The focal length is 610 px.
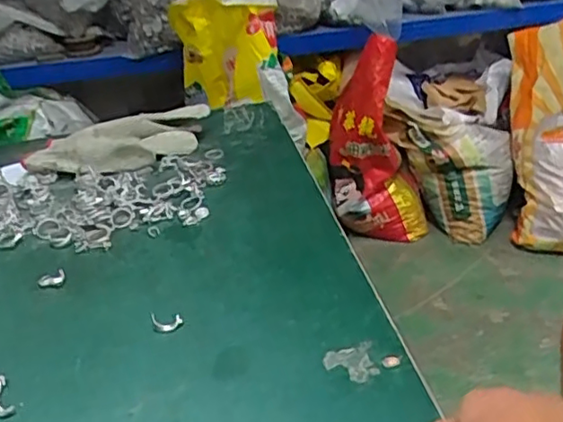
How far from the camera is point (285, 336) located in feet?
1.322

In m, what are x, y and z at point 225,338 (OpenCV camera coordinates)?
(-0.037, 0.085, 0.406)

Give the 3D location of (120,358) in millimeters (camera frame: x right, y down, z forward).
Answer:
(-106, 97, 400)

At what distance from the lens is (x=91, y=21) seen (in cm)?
158.1

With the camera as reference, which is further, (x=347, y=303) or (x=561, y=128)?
(x=561, y=128)

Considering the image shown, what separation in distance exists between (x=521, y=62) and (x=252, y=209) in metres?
1.569

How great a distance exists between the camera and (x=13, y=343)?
1.347ft

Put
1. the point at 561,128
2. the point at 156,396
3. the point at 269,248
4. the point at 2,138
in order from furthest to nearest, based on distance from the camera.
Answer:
the point at 561,128, the point at 2,138, the point at 269,248, the point at 156,396

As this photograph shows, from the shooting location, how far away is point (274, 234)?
51.3 cm

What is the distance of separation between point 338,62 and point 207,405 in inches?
68.01

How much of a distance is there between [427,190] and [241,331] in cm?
159.1

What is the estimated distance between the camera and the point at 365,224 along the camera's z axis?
6.105 feet

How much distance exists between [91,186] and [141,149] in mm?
70

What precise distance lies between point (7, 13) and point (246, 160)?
0.992 m

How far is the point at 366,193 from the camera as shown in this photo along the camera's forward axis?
1.814 metres

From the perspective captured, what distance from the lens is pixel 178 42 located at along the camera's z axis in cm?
181.3

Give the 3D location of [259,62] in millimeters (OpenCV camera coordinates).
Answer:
(-61, -405, 1669)

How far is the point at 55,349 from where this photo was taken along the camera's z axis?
408 mm

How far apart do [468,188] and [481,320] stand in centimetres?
47.1

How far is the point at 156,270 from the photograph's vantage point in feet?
1.567

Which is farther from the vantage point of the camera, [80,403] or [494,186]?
[494,186]

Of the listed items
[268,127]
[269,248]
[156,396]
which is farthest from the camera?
[268,127]
